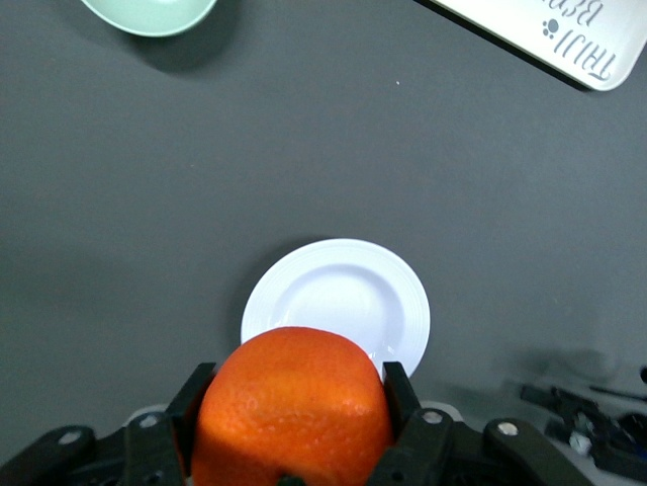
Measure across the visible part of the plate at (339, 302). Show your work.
Real size ≈ 20.5 cm
Opposite edges: (257, 281), (430, 321)
Size in pixels = √((430 − 257)² + (321 − 281)²) = 178 px
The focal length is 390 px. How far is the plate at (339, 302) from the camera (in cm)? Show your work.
Depth = focal length × real size / size in pixels = 390 × 20.5 / 178 = 44.9 cm
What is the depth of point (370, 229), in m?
0.457
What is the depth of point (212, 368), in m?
0.151
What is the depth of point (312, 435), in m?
0.111
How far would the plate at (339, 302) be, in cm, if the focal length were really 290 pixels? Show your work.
Depth = focal length × real size / size in pixels = 290 × 20.5 / 178 = 33.4 cm
